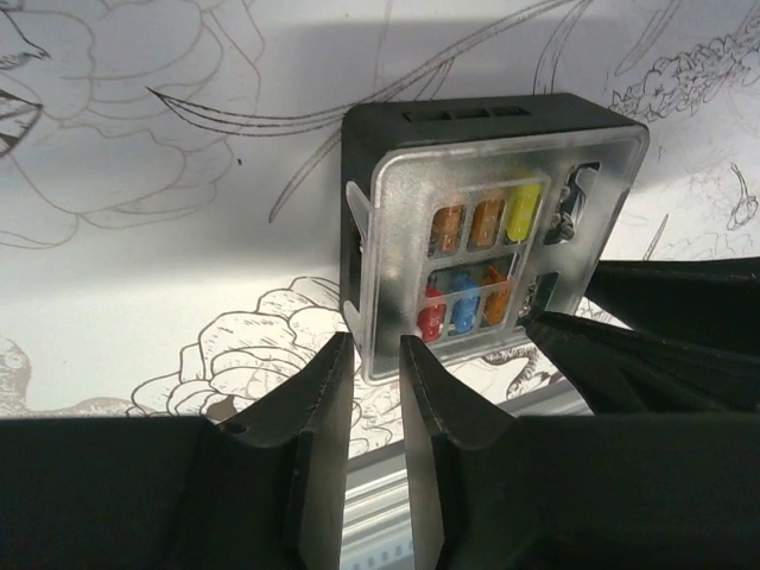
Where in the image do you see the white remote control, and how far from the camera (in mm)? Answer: not visible
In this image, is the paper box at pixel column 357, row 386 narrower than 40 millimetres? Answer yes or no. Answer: not in frame
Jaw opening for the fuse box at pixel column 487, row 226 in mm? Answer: roughly 89 millimetres
